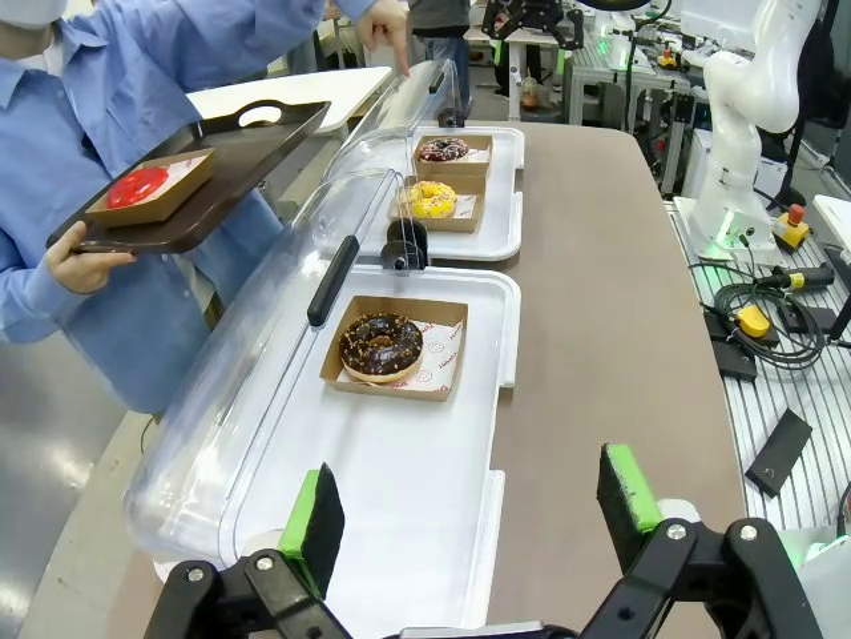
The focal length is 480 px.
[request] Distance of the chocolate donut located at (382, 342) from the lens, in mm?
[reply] Roughly 544 millimetres
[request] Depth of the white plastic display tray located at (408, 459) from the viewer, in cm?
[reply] Roughly 45.4 centimetres
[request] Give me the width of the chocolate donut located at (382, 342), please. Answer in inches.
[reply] Roughly 3.8 inches
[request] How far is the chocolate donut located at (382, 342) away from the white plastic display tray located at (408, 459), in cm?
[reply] Roughly 14.6 centimetres
